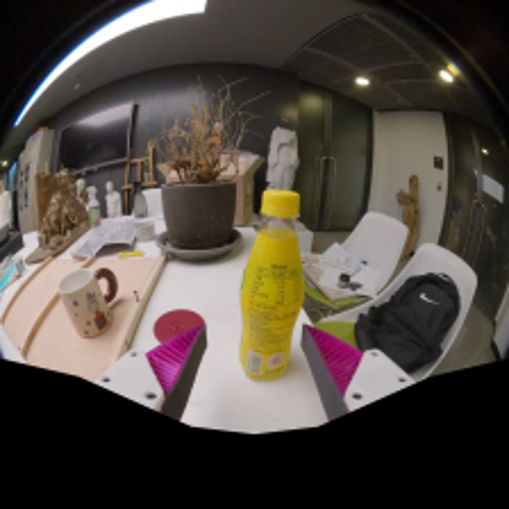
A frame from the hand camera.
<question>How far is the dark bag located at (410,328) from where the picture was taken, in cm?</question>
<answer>Roughly 45.9 centimetres</answer>
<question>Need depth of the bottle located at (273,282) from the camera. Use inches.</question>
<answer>Roughly 6.4 inches</answer>
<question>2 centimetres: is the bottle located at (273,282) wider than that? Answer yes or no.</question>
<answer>Yes</answer>
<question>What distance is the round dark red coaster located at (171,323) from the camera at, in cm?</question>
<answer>Roughly 30.4 centimetres</answer>
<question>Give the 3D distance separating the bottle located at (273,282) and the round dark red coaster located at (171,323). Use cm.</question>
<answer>Roughly 23.2 centimetres</answer>
